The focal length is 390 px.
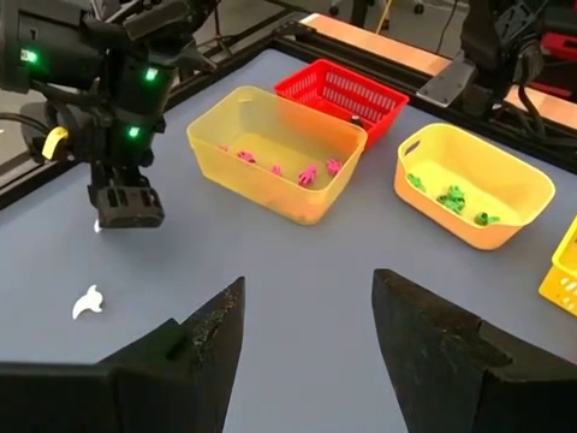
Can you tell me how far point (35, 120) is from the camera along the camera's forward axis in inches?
12.39

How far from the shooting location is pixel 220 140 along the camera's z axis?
510 millimetres

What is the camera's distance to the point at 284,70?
66.0 cm

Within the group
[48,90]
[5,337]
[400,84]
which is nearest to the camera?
[48,90]

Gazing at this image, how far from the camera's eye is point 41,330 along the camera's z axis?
0.348 m

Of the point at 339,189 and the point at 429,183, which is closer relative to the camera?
the point at 339,189

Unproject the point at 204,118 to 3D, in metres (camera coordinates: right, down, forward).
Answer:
(-0.102, -0.118, 0.466)

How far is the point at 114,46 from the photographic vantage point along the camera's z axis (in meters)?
0.288

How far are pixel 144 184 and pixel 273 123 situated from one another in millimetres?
223

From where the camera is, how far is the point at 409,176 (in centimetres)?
49.8

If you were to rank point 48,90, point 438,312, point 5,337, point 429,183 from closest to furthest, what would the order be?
1. point 438,312
2. point 48,90
3. point 5,337
4. point 429,183

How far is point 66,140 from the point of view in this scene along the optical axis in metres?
0.320

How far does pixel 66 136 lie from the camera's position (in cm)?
31.8

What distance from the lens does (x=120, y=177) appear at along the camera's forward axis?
1.162ft

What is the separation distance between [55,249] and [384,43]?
0.656m

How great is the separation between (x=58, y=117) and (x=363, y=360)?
0.344 m

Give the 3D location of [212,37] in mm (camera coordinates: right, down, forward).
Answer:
(-474, -1100, 2374)

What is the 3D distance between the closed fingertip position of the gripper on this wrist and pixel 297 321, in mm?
275

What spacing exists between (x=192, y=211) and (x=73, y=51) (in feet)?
0.712

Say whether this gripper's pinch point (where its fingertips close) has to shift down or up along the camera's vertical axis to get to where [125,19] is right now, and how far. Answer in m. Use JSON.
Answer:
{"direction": "up", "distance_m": 0.161}

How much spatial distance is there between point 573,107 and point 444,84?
20.7 centimetres

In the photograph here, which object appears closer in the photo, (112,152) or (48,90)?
(48,90)

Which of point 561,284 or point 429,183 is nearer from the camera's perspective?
point 561,284

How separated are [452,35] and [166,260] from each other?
2909 mm

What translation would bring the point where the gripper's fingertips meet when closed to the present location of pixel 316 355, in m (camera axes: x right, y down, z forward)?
(0.022, 0.106, 0.244)

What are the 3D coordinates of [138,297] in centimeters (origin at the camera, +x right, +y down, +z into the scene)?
(-14.9, 8.1, 37.7)

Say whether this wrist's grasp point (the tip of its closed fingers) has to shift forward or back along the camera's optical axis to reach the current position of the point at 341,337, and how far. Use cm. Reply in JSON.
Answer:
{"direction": "forward", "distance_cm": 25.6}
